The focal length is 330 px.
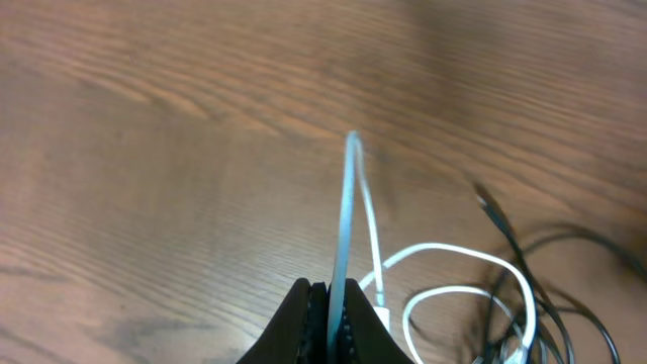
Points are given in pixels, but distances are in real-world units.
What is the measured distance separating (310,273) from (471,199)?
0.512 feet

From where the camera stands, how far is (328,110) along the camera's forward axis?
30.3 cm

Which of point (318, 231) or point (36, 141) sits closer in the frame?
point (318, 231)

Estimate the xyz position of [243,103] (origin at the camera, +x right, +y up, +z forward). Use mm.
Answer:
(-78, 74, 307)

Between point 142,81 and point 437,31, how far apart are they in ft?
0.934

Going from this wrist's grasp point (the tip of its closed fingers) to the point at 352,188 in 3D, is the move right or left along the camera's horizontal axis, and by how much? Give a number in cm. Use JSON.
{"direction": "right", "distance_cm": 2.4}

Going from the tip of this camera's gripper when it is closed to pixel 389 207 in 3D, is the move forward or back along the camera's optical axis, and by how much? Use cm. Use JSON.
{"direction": "forward", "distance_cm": 19.7}

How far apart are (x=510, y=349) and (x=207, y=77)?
36.4 centimetres

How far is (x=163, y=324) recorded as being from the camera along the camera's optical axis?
0.294 metres

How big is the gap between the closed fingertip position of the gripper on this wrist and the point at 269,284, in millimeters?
211

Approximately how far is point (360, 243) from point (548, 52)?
0.802 feet

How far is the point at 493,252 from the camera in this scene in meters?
0.284

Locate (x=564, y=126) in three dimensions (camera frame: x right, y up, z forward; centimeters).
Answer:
(21.2, 4.9, 29.0)

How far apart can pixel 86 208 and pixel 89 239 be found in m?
0.029

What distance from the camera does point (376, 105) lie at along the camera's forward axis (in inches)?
11.84

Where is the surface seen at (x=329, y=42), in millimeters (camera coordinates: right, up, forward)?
(2, 131, 309)

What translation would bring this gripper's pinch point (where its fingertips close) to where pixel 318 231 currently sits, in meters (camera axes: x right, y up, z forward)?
(-0.006, -0.010, 0.198)

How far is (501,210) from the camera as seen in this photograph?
28.6 centimetres

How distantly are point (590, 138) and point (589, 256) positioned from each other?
104 mm

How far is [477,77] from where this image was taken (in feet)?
0.979

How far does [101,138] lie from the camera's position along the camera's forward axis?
1.022ft

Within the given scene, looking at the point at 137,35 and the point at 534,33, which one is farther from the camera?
the point at 137,35

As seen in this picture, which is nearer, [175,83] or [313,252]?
[313,252]

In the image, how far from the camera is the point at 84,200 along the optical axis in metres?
0.307

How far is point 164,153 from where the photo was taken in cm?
30.7
